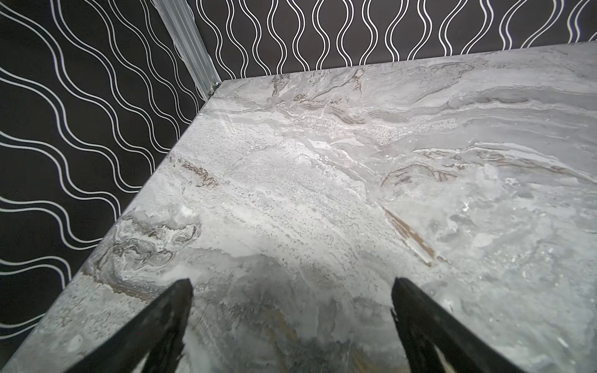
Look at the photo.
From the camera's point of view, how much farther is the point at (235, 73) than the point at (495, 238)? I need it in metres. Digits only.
0.303
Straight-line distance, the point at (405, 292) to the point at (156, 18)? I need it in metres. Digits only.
0.488
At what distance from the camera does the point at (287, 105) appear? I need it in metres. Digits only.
0.318
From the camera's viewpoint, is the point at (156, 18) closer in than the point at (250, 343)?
no
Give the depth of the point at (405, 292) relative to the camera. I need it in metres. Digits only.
0.085
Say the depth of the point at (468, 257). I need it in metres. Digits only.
0.145
